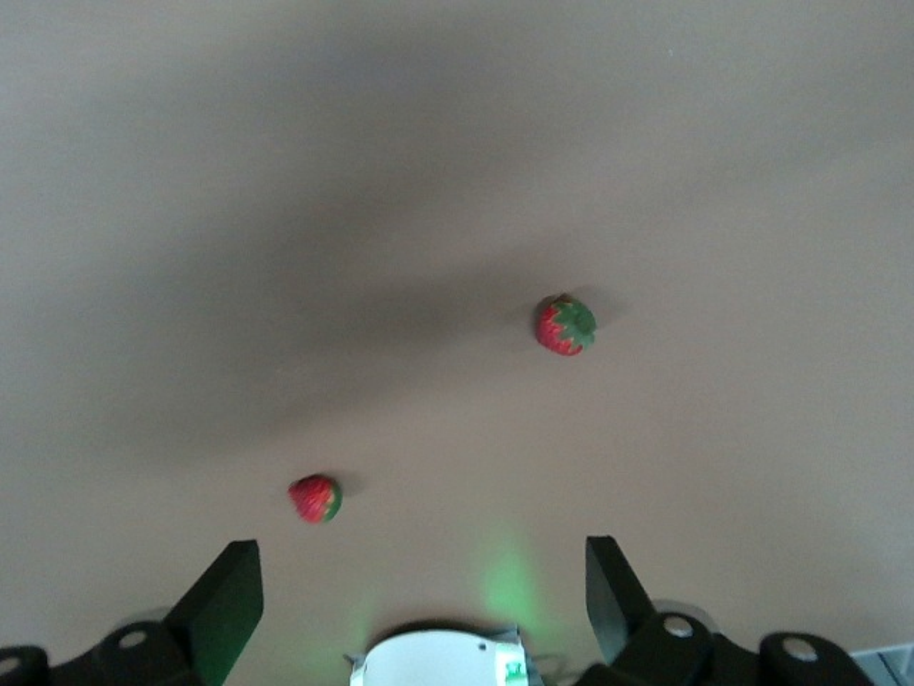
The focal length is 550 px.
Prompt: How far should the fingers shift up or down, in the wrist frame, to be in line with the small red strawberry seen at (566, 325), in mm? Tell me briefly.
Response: It's 53 mm up.

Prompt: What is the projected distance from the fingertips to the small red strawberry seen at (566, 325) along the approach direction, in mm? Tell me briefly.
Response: 155 mm along the approach axis.

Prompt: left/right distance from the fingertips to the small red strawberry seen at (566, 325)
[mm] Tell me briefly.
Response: Should be 72 mm right.

